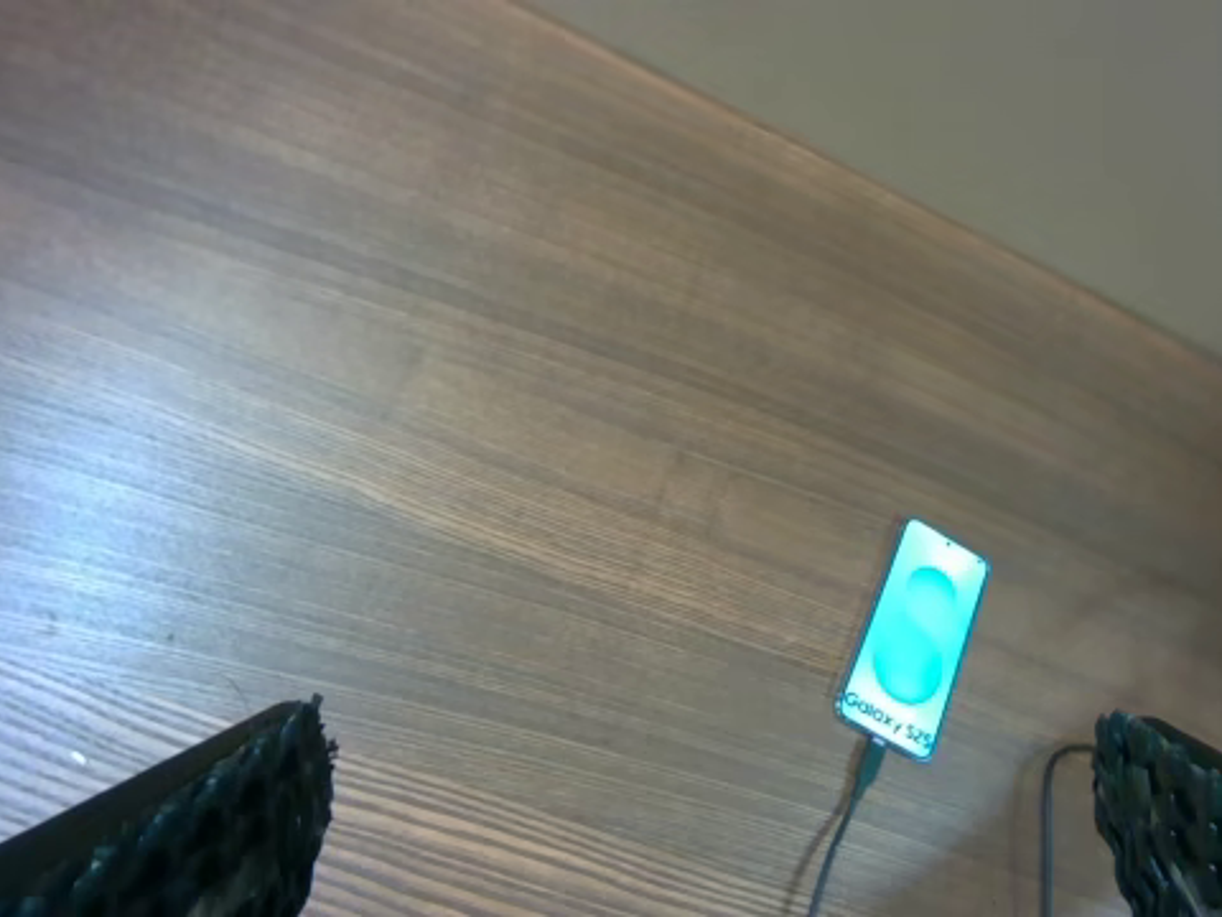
**Question:** Work out how long the phone at 894,696 is. Reply in plain English.
**Answer:** 14.3 cm end to end.

**Question:** Along the viewing direction, how far away is the phone at 894,696? Reply in plain English.
**Answer:** It's 52.1 cm away.

